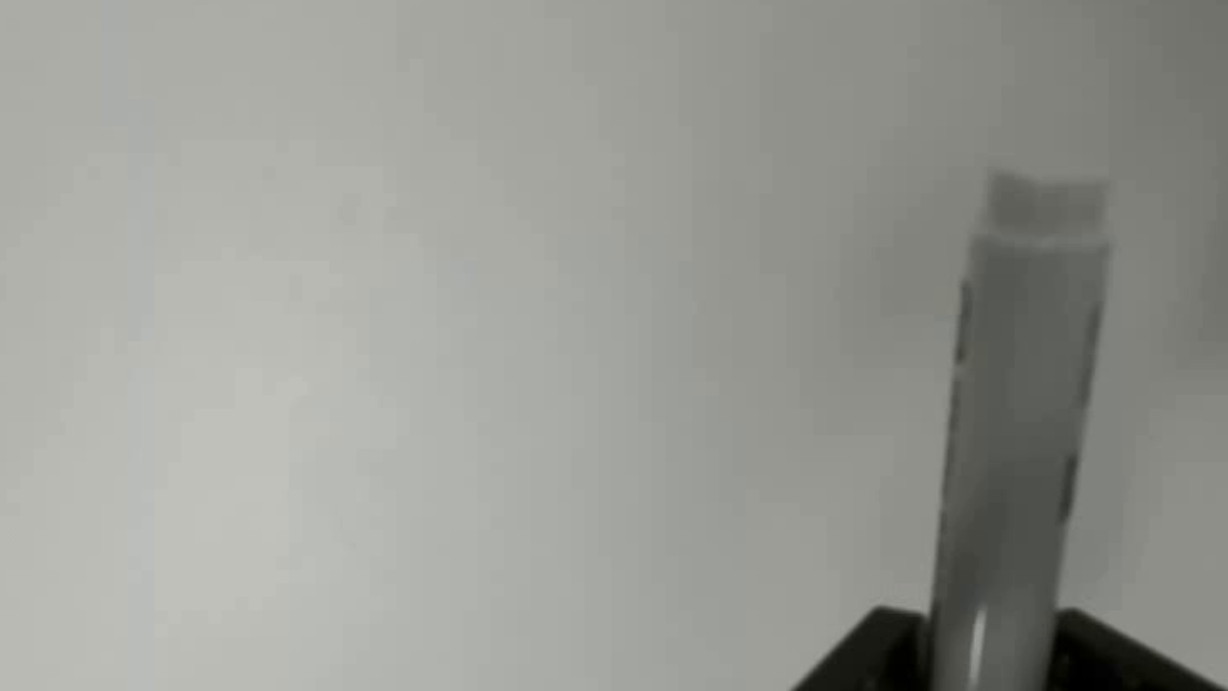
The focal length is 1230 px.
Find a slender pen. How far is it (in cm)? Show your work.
Position in the image: (1013, 501)
Opposite edges: (939, 527), (1066, 543)
Size in pixels = √((1066 − 939)² + (543 − 527)²) = 128 px
Actual size ≈ 1.5 cm
Distance from the camera = focal length × actual size ÷ size in pixels = 1230 × 1.5 ÷ 128 = 14.4 cm
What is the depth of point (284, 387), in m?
0.259
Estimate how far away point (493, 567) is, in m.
0.288
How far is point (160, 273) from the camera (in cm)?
24.2
